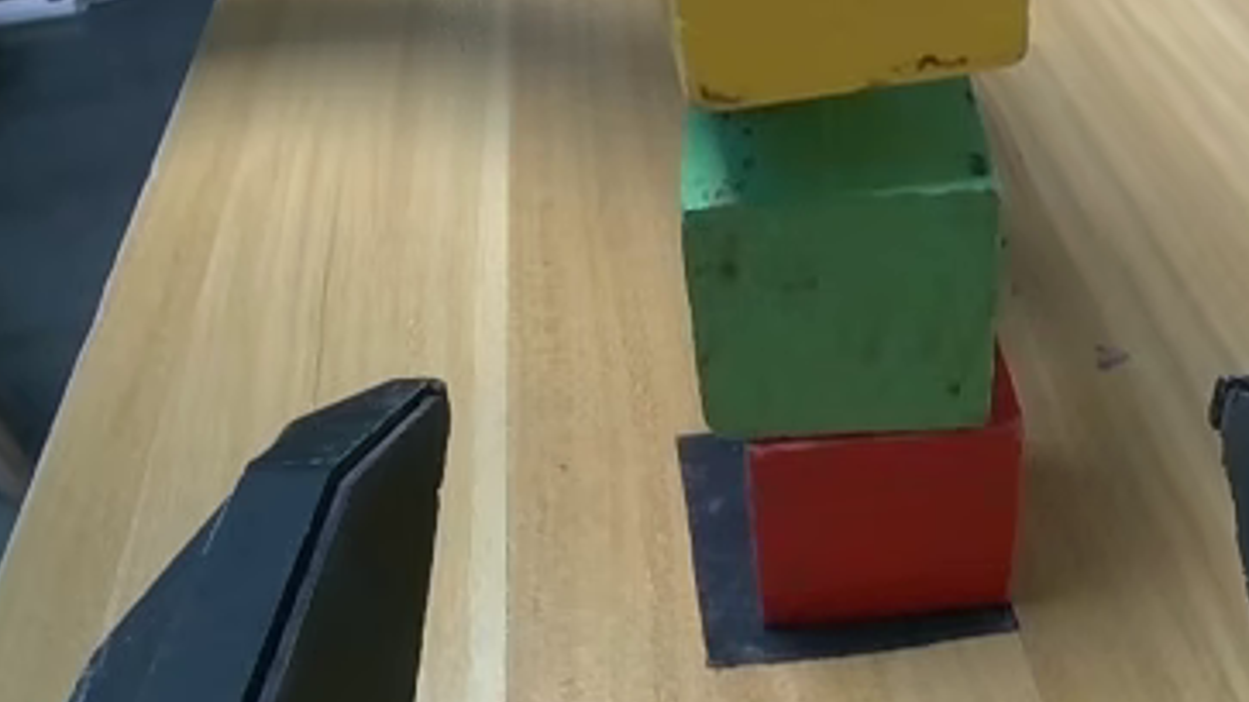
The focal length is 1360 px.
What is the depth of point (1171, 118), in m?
0.317
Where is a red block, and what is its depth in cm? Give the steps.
Location: (872, 521)
Opposite edges: (753, 514), (1015, 479)
Apparent span = sqrt((1015 - 753)^2 + (514 - 479)^2) = 264 px
Physical span ≈ 3.8 cm
Distance = focal length * physical span / apparent span = 1360 * 3.8 / 264 = 19.6 cm
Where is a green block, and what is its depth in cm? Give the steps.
Location: (841, 218)
Opposite edges: (685, 276), (1000, 249)
Apparent span = sqrt((1000 - 685)^2 + (276 - 249)^2) = 316 px
Physical span ≈ 3.9 cm
Distance = focal length * physical span / apparent span = 1360 * 3.9 / 316 = 16.8 cm
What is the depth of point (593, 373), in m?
0.260
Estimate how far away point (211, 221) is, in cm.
31.0
